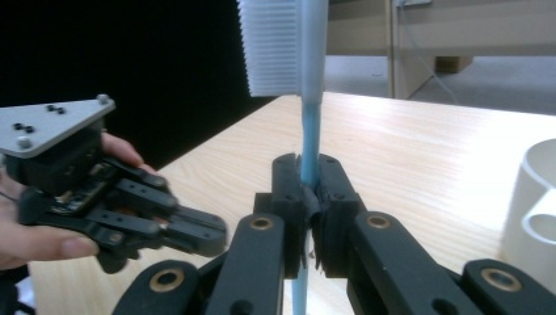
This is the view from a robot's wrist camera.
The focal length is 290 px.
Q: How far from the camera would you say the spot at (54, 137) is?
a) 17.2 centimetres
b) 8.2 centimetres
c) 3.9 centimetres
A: a
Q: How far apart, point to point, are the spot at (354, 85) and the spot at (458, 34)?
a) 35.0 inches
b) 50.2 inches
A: a
